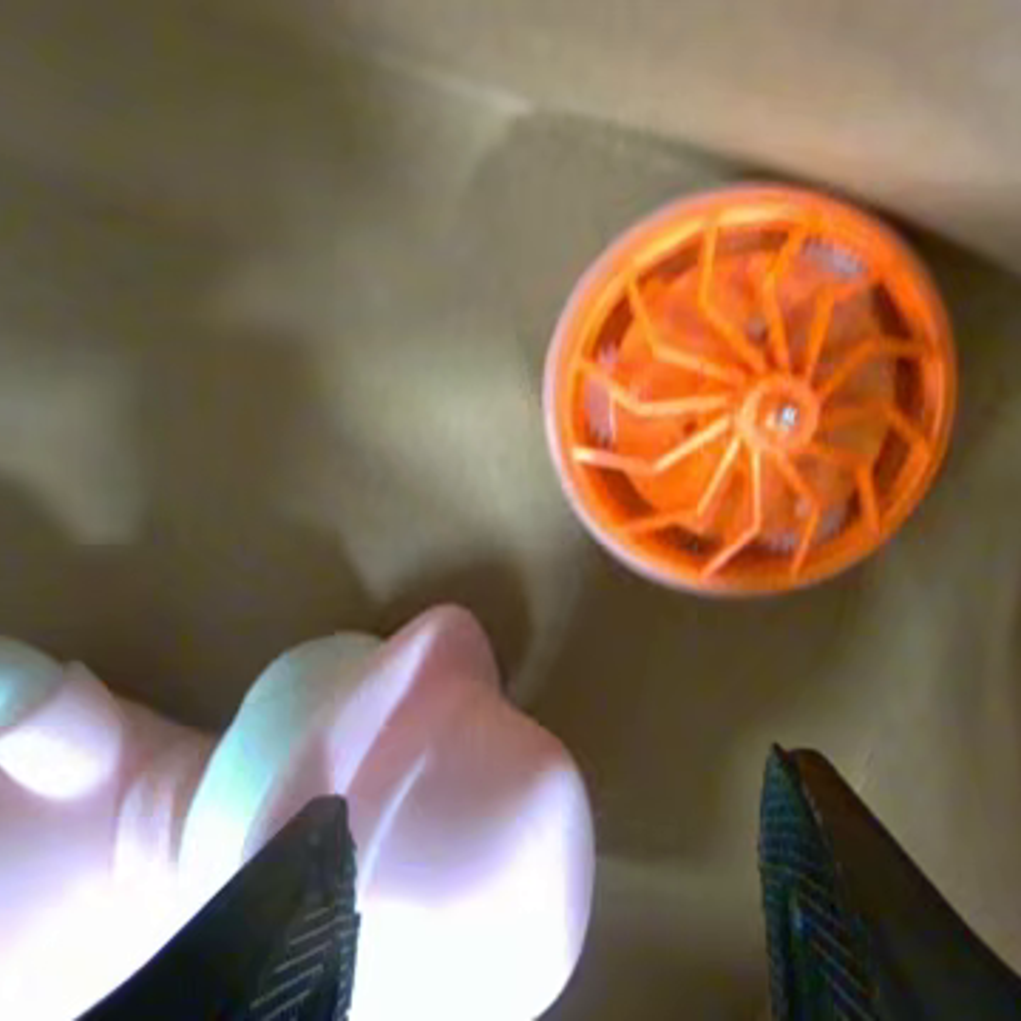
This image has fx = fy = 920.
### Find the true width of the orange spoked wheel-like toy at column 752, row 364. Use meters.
Probably around 0.05 m.

